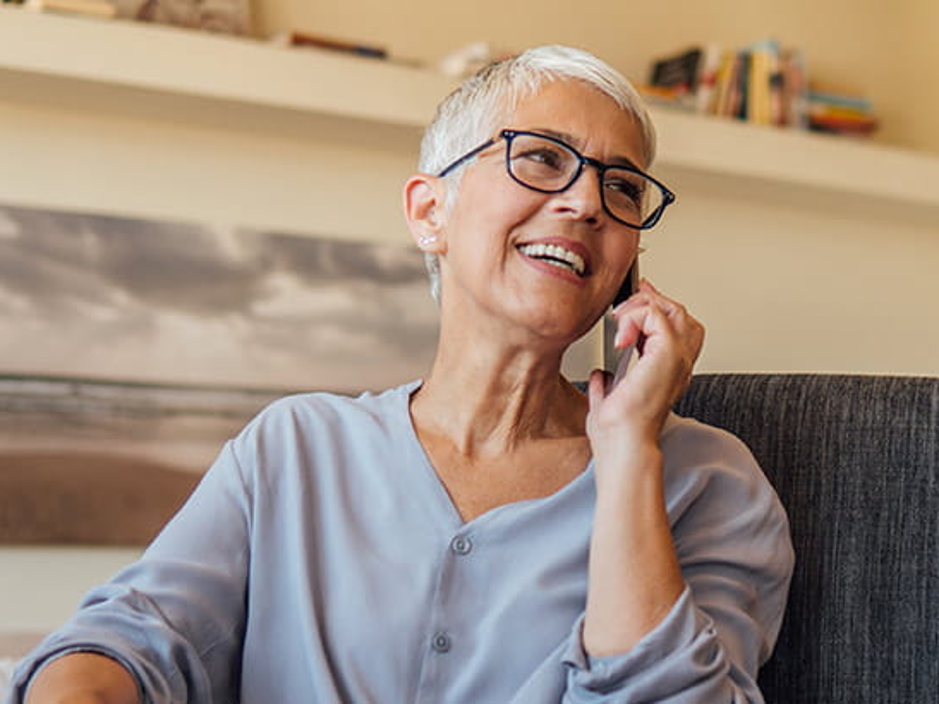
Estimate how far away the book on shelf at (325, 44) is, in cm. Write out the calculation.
Endpoints: (277, 37), (390, 54)
Physical size: about 29.5 cm
Size in the image = sqrt((390 - 277)^2 + (54 - 37)^2) = 114 px
Focal length: about 1490 px
Depth = focal length * physical size / size in the image = 1490 * 29.5 / 114 = 385.6 cm
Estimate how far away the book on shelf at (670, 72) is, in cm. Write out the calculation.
Endpoints: (645, 76), (702, 76)
Physical size: about 17.2 cm
Size in the image = 702 - 645 = 57 px
Depth = focal length * physical size / size in the image = 1490 * 17.2 / 57 = 449.6 cm
